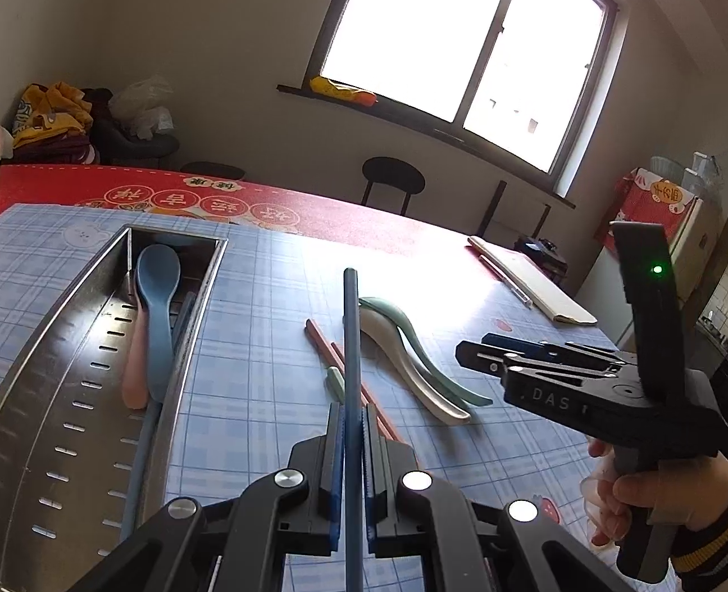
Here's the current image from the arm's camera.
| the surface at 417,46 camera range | 119.5 cm |
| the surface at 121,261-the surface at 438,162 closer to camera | the surface at 121,261 |
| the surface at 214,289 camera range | 27.5 cm |
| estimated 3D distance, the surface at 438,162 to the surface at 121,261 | 135.4 cm |
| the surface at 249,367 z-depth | 21.6 cm |
